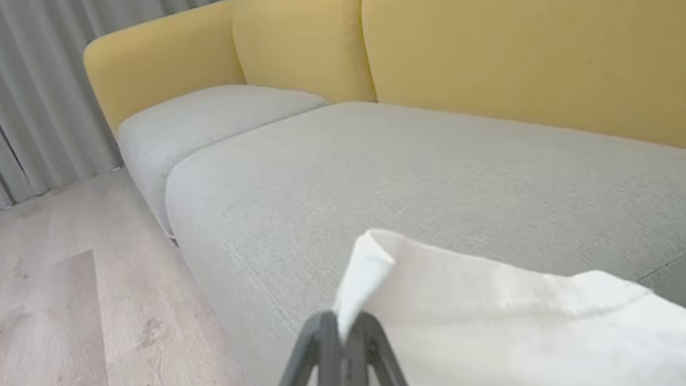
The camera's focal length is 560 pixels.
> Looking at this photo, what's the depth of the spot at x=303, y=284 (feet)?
2.0 ft
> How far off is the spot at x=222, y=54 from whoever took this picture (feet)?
8.3 ft
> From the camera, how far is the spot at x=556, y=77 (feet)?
3.0 ft
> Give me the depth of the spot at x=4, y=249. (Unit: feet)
7.6 ft
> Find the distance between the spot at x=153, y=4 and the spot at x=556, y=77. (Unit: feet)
9.2 ft
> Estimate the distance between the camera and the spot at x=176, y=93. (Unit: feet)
8.3 ft
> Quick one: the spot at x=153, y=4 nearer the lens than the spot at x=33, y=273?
no
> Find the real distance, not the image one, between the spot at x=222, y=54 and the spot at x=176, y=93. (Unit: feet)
0.9 ft
